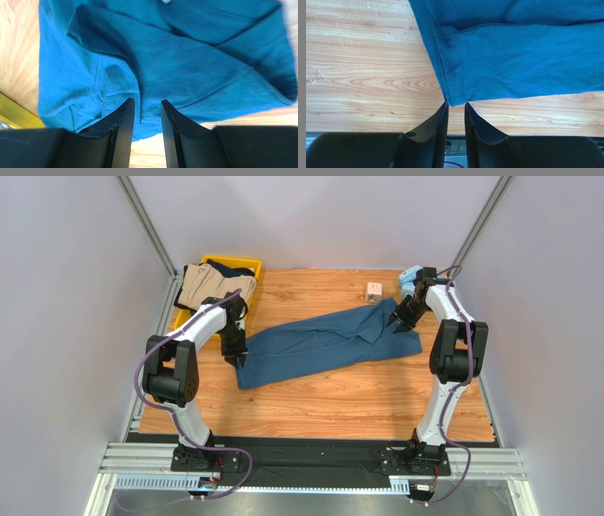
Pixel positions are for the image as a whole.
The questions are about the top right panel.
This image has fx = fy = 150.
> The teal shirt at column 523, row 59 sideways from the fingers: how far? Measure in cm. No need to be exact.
7 centimeters right
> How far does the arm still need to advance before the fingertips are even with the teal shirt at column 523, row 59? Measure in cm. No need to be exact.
5 centimeters
